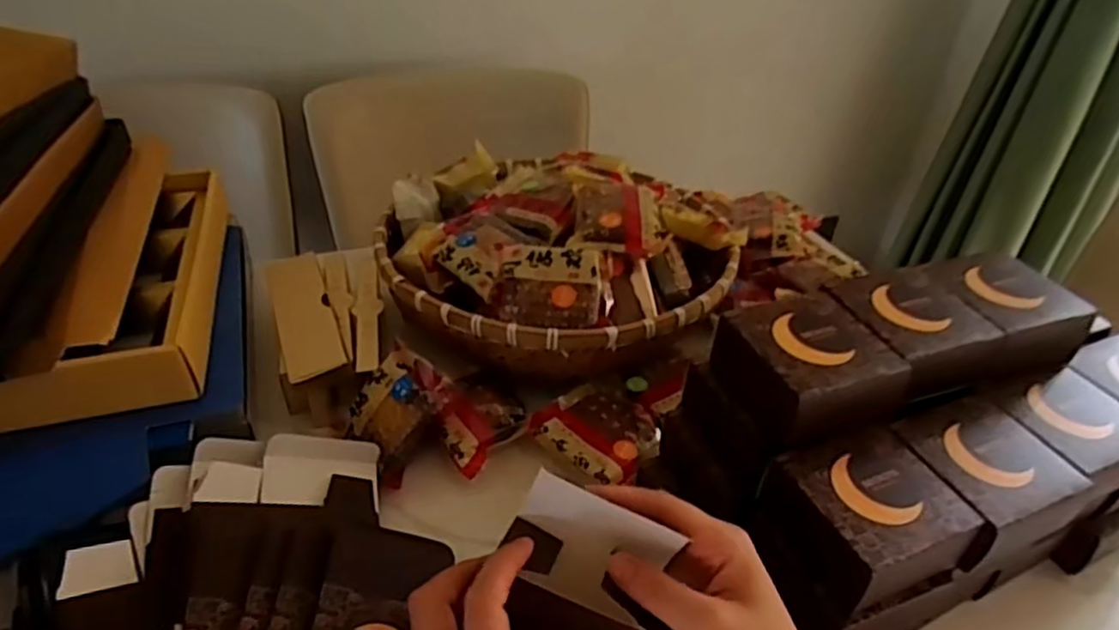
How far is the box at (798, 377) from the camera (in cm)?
44.7
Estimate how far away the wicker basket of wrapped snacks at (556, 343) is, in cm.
68.9
